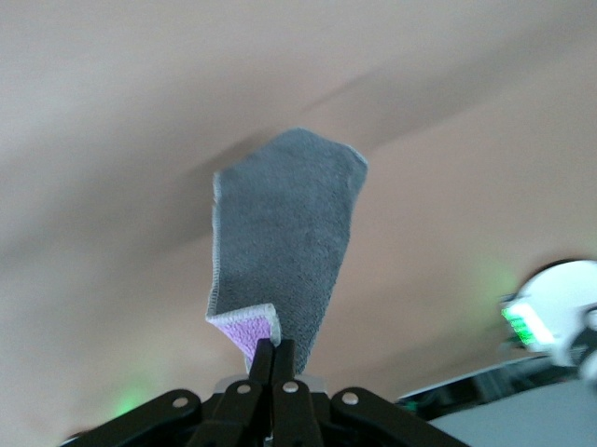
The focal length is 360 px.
The towel near (282, 237) has a depth from the camera of 212 mm.
A string stretched from the towel near (282, 237) to the point at (160, 76) would measure 311 mm.
When the point at (145, 330) and the point at (302, 60) are compared by distance to the camera, the closer is the point at (302, 60).
From where the picture was taken, the point at (142, 170) is about 476 mm away.
The picture puts the point at (466, 207) at a depth of 531 mm.
Of the point at (51, 284) and the point at (160, 76), the more distant from the viewpoint is the point at (51, 284).
Measured in 3D, the distance from the point at (302, 60) to the point at (145, 330) is 514 mm.
